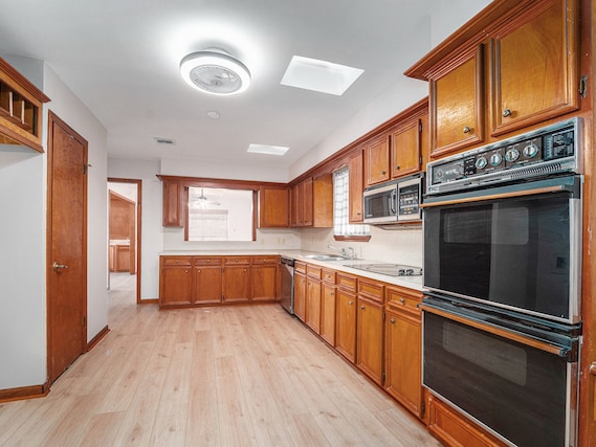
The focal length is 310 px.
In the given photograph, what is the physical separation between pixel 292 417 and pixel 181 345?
5.76 ft

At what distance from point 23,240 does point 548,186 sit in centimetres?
320

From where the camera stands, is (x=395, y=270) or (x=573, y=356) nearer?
(x=573, y=356)

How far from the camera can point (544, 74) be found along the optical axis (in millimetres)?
1210

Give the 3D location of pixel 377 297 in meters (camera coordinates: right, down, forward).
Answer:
(0.61, 0.57, 2.35)

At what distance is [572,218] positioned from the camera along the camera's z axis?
1084 millimetres

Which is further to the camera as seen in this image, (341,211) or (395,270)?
(341,211)

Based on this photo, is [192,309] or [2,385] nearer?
[2,385]

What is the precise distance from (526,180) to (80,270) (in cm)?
358

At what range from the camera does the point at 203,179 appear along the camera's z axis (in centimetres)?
543

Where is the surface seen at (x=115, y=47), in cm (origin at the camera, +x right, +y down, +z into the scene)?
(-130, -125, 218)

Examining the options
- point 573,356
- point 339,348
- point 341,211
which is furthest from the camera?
point 341,211

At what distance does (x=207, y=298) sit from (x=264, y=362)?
2399mm

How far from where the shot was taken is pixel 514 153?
1308 mm

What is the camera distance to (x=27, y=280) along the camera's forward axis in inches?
90.2

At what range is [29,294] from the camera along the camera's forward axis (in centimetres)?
229

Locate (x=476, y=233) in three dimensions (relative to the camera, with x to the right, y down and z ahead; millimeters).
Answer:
(870, 51, 1492)

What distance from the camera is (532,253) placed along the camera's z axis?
1.21 metres

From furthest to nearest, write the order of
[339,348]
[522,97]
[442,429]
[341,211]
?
[341,211]
[339,348]
[442,429]
[522,97]

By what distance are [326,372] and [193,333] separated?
6.00 ft

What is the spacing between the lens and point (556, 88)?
1.16m

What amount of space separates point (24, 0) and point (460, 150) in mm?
2581

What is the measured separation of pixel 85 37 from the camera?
208cm
